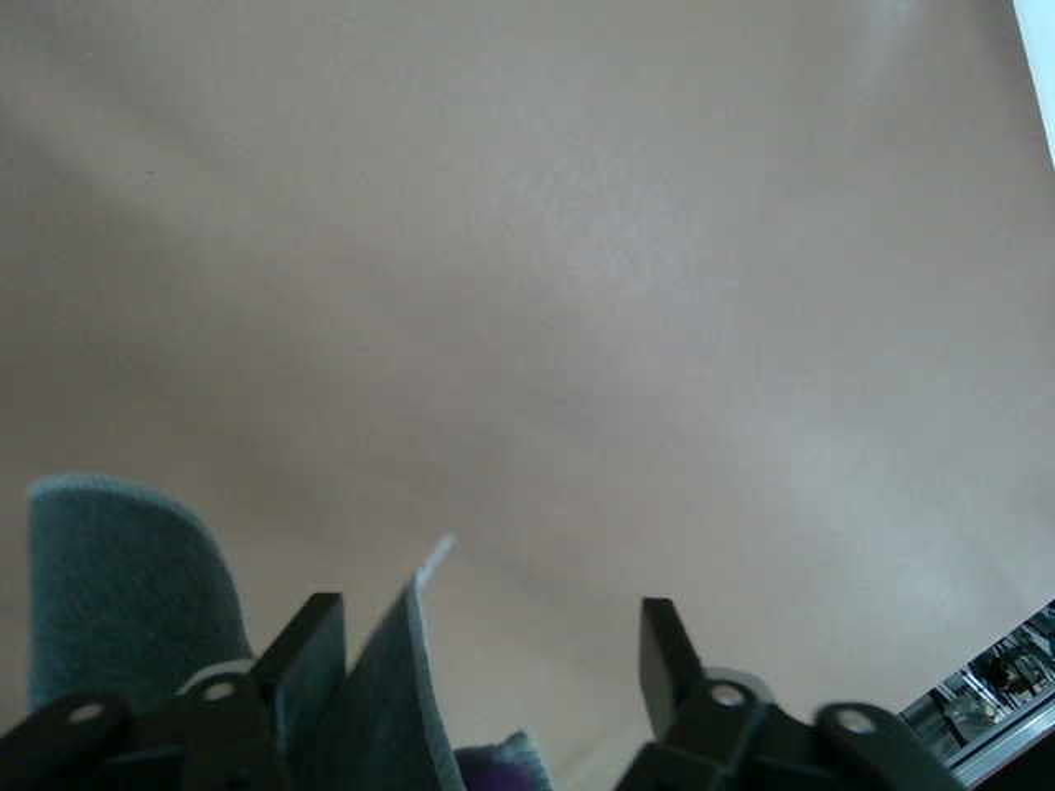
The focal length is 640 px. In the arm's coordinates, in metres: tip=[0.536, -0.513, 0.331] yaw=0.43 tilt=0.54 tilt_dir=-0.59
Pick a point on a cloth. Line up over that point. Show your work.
Cloth: pixel (389, 701)
Where the gripper would land: (368, 258)
Gap right in the image ≈ -0.027 m (measured in the arm's xy plane; from this camera angle, the point appears right of the landing spot)
Gap up in the image ≈ 0.007 m (measured in the arm's xy plane; from this camera angle, the point appears below the landing spot)
Image right, in the arm's axes = (cos(yaw), sin(yaw)) = (cos(0.43), sin(0.43)) = (0.909, 0.417)
Image up, in the arm's axes = (-sin(yaw), cos(yaw)) = (-0.417, 0.909)
Move = gap right × image right + gap up × image up = -0.027 × (0.909, 0.417) + 0.007 × (-0.417, 0.909) = (-0.027, -0.005) m
Target = tip + move = (0.536, -0.513) + (-0.027, -0.005) = (0.509, -0.518) m
Distance to move = √((-0.027)² + (-0.005)²) = 0.027 m
Lined up to begin with (within 0.02 m)? 0.027 ≥ 0.02, so no
